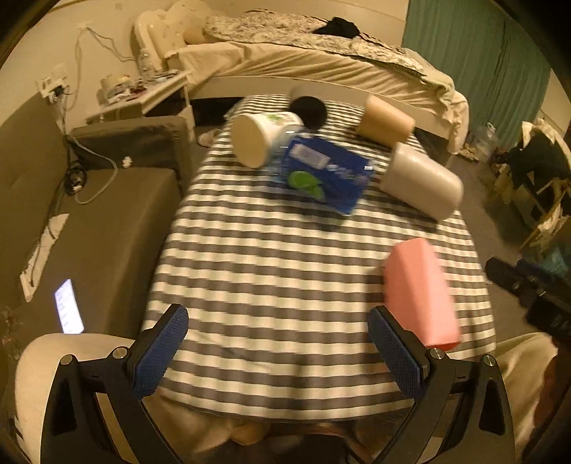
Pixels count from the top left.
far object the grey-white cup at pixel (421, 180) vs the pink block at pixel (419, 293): The grey-white cup
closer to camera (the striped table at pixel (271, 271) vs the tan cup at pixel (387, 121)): The striped table
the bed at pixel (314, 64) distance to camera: 0.870 m
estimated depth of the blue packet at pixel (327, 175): 0.197 m
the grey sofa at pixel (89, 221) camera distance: 0.463 m
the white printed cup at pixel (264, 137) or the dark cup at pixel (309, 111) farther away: The dark cup
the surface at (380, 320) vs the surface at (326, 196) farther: The surface at (326, 196)
